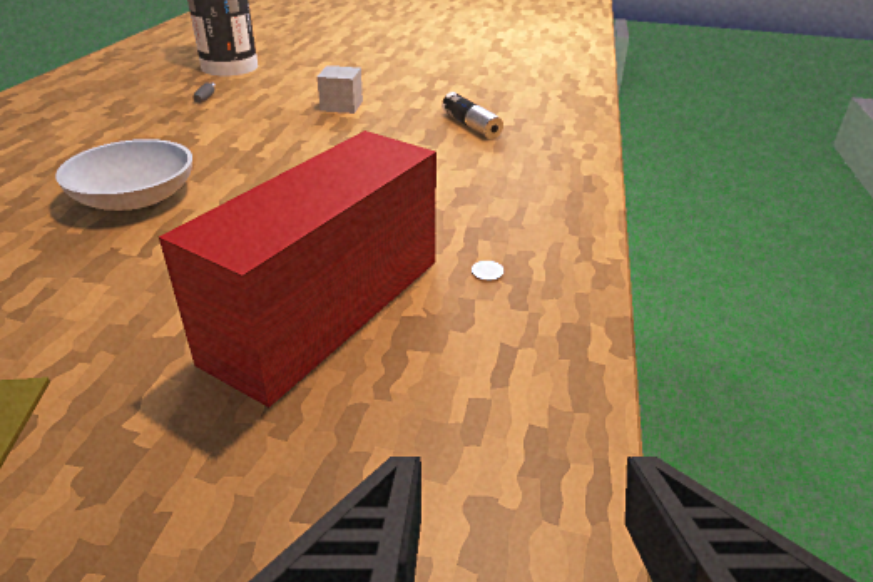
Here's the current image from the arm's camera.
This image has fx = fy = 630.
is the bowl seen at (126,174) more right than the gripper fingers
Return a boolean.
false
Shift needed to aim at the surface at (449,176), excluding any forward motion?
0.020 m left / 0.059 m up
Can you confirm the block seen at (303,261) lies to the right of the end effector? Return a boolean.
false
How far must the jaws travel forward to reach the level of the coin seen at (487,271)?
0.273 m
